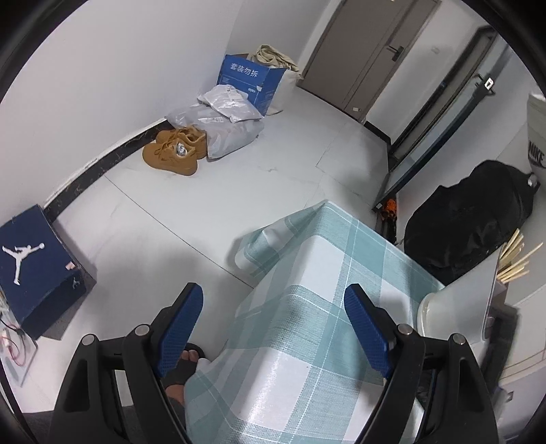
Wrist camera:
The spot at (143, 269) is at a depth of 54 cm.
The nearer to the camera, of the spot at (283, 138) and the spot at (324, 381), is the spot at (324, 381).
The distance between the camera and the spot at (401, 123) comes out to 175 cm.
The spot at (378, 347) lies at roughly 7 cm from the camera.
The distance from the camera to the spot at (307, 285) is 22 cm.
In this image, the depth of the spot at (219, 105) is roughly 87 cm.
